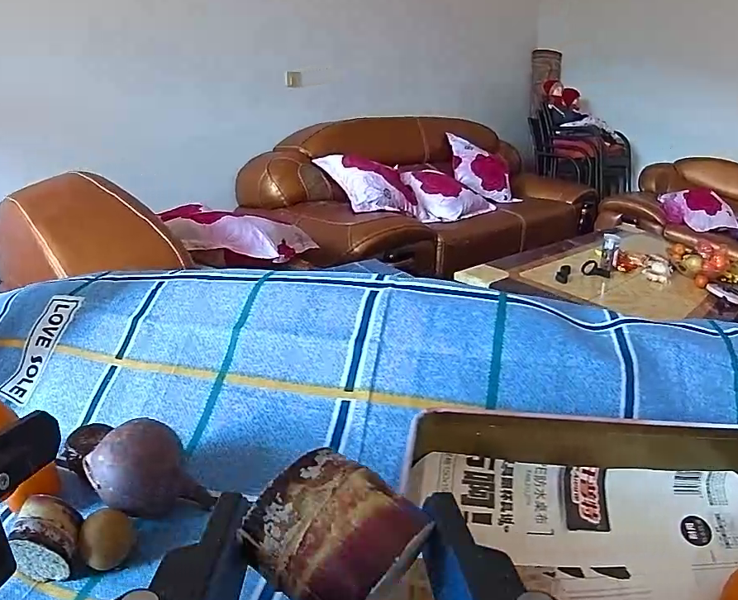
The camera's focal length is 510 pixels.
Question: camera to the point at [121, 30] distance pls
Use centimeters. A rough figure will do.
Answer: roughly 188 centimetres

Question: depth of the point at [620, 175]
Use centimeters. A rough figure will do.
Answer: roughly 356 centimetres

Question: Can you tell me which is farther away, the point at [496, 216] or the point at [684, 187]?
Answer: the point at [684, 187]

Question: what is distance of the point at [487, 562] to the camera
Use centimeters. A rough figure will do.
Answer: roughly 8 centimetres

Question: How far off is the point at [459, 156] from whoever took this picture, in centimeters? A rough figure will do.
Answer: roughly 292 centimetres

